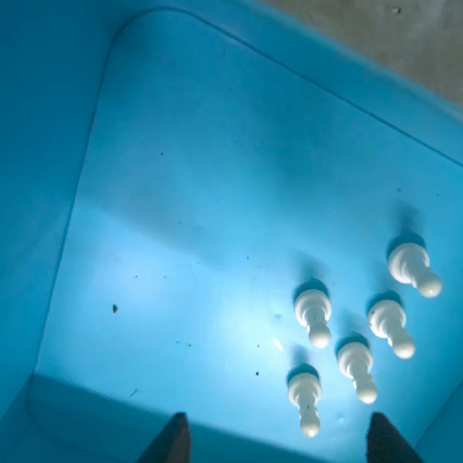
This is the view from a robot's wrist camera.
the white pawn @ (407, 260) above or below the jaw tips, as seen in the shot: Above.
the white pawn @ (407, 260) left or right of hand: Right.
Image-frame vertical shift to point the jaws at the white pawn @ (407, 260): Up.
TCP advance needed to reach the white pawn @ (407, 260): 0.048 m.
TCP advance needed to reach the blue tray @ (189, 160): 0.056 m.
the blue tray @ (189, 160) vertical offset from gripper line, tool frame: 0.060 m up.
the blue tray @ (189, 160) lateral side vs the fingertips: Left.
